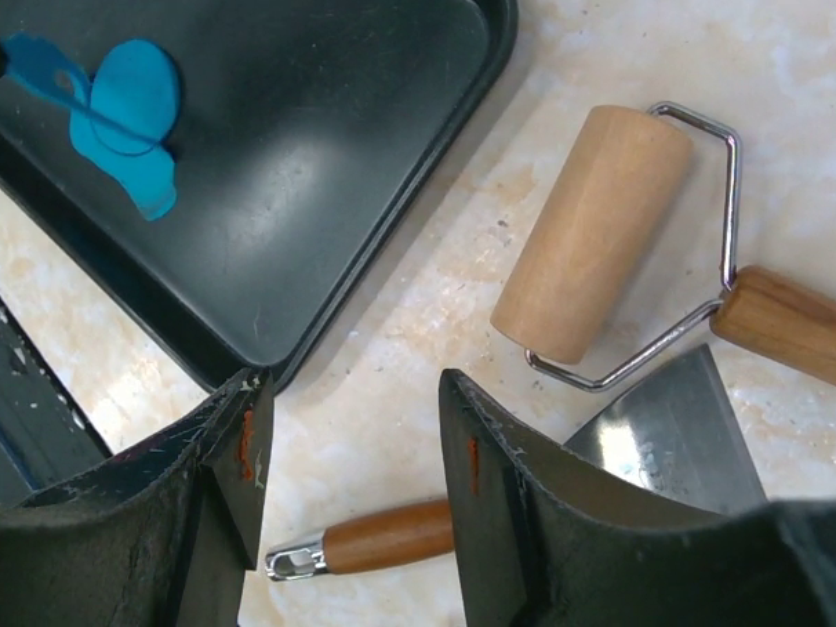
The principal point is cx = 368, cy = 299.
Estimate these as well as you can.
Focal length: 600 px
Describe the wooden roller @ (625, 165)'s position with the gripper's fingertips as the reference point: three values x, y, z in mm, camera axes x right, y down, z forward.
(96, -68, 63)

